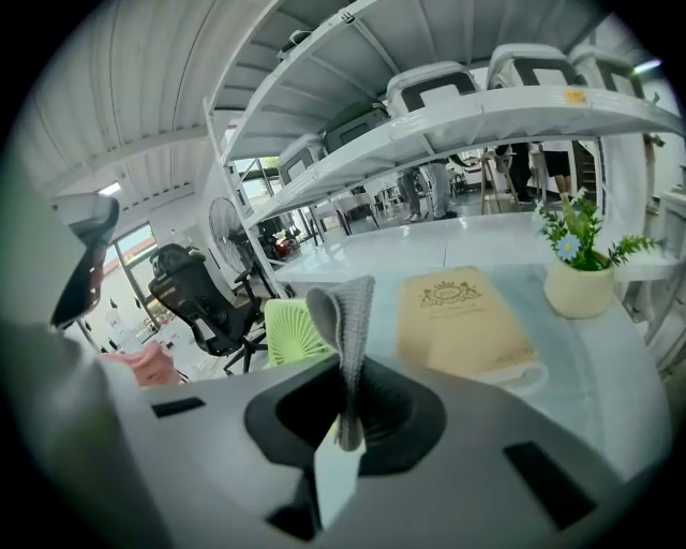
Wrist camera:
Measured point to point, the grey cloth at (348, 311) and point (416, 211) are 309.4 centimeters apart.
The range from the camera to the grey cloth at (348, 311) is 9.4 centimeters.
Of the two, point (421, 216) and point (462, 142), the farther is point (421, 216).
